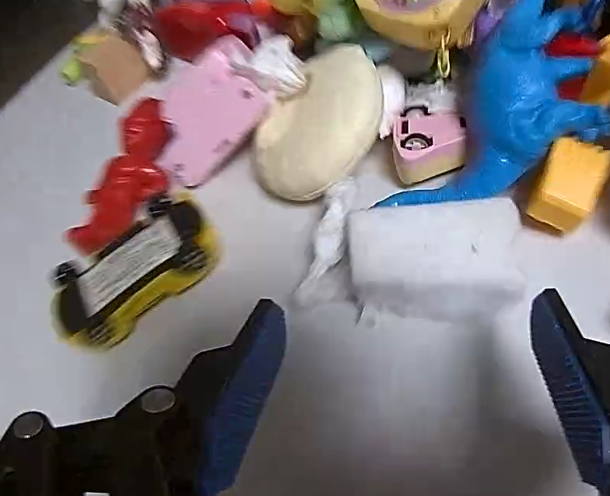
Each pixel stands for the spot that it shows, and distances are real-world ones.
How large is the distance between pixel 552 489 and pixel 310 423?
7.4 centimetres

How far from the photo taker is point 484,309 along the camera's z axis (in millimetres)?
144

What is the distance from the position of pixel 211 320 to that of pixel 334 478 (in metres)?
0.073

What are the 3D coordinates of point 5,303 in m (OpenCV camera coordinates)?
(-0.156, 0.033, 0.211)

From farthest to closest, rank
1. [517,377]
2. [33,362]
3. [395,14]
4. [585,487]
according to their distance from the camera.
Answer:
[33,362] > [395,14] > [517,377] > [585,487]

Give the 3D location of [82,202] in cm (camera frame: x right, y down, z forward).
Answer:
(-12.0, -2.0, 23.6)

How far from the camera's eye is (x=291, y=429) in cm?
14.3

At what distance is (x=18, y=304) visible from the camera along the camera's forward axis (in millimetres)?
207

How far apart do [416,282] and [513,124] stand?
61 millimetres

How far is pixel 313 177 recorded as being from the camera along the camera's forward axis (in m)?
0.175

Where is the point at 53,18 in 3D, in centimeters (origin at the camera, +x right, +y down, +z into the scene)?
(-186.3, -148.4, 275.2)

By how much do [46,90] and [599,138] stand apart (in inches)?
15.31

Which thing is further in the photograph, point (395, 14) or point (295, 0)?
point (295, 0)

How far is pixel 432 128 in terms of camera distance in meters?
0.172

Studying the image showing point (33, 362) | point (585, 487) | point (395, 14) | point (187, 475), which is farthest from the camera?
point (33, 362)

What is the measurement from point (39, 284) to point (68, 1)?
362.7cm

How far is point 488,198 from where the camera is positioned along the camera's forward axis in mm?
147

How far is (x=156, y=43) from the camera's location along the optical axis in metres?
0.269

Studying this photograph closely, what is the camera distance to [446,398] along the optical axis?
13.4 centimetres

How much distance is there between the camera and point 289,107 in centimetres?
18.6

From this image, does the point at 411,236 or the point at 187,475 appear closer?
the point at 187,475

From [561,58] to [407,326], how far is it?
0.111 m

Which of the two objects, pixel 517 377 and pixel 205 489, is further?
pixel 517 377
